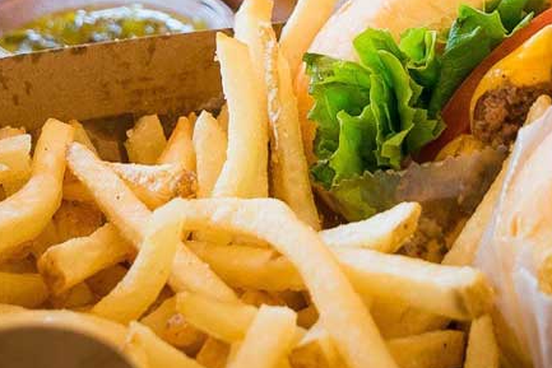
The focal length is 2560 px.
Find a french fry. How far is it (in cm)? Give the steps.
Location: (362, 274)
Opposite edges: (188, 245), (490, 294)
Size in pixels = √((490 - 188)² + (294 - 245)²) = 306 px
Actual size ≈ 7.0 cm
Depth = focal length · actual size / size in pixels = 2560 · 7.0 / 306 = 58.6 cm
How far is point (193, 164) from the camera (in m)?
0.655
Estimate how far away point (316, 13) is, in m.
0.680
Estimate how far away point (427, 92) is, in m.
0.641
